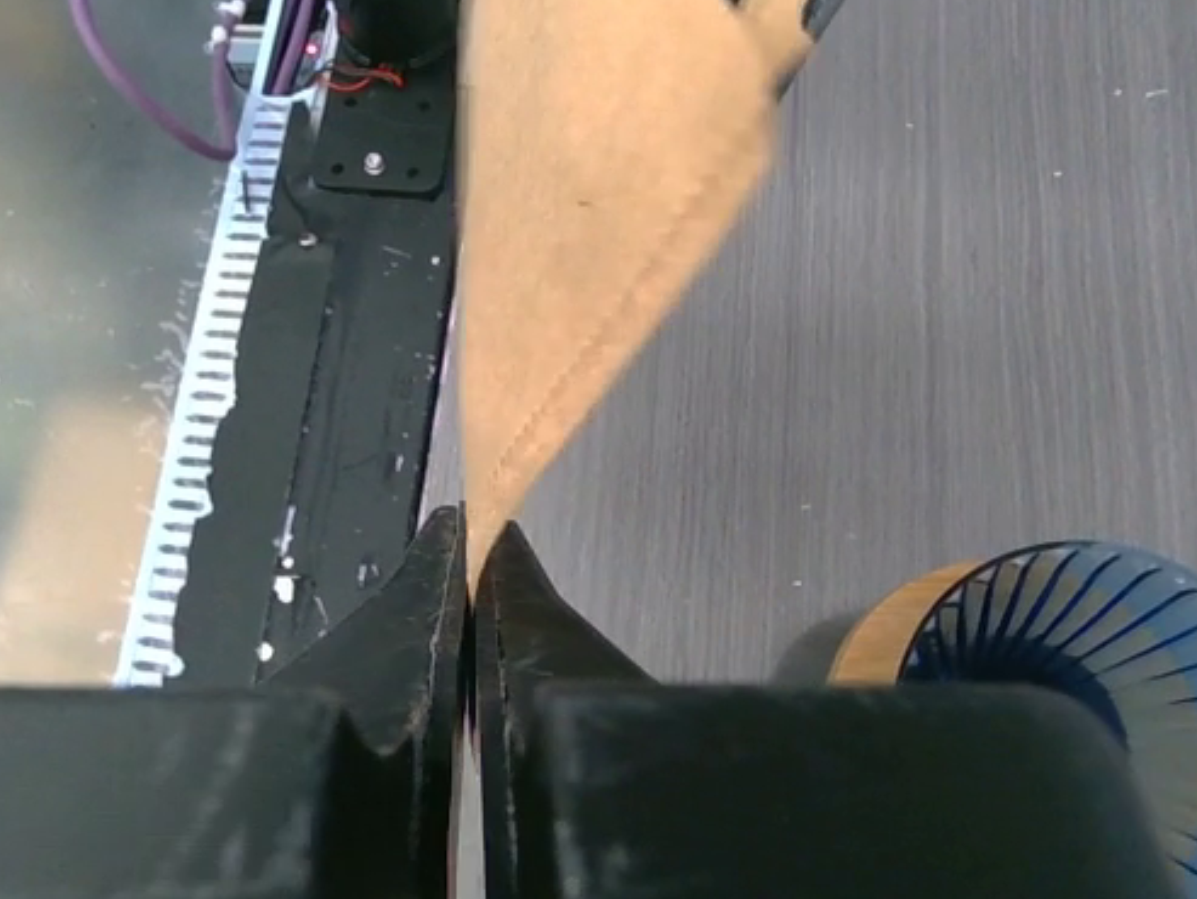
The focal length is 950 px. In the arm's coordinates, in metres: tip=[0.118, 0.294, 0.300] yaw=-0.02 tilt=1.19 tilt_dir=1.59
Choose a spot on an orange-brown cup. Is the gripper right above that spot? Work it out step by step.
Orange-brown cup: pixel (880, 623)
Where the gripper would land: (540, 661)
Offset right in the image ≈ 0.104 m
Offset up in the image ≈ 0.001 m
Image right, in the arm's axes = (cos(yaw), sin(yaw)) = (cos(-0.02), sin(-0.02)) = (1.000, -0.020)
Image up, in the arm's axes = (-sin(yaw), cos(yaw)) = (0.020, 1.000)
Move = offset right * image right + offset up * image up = 0.104 * (1.000, -0.020) + 0.001 * (0.020, 1.000) = (0.104, -0.001) m
Target = tip + move = (0.118, 0.294) + (0.104, -0.001) = (0.222, 0.293) m
Distance to move = sqrt(0.104^2 + (-0.001)^2) = 0.104 m
Lined up (within 0.02 m)? 0.104 >= 0.02, so no
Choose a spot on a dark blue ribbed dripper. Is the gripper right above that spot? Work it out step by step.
Dark blue ribbed dripper: pixel (1098, 679)
Where the gripper would land: (540, 661)
Offset right in the image ≈ 0.158 m
Offset up in the image ≈ -0.015 m
Image right, in the arm's axes = (cos(yaw), sin(yaw)) = (cos(-0.02), sin(-0.02)) = (1.000, -0.020)
Image up, in the arm's axes = (-sin(yaw), cos(yaw)) = (0.020, 1.000)
Move = offset right * image right + offset up * image up = 0.158 * (1.000, -0.020) + (-0.015) * (0.020, 1.000) = (0.158, -0.018) m
Target = tip + move = (0.118, 0.294) + (0.158, -0.018) = (0.276, 0.276) m
Distance to move = sqrt(0.158^2 + (-0.018)^2) = 0.159 m
Lined up (within 0.02 m)? 0.159 >= 0.02, so no
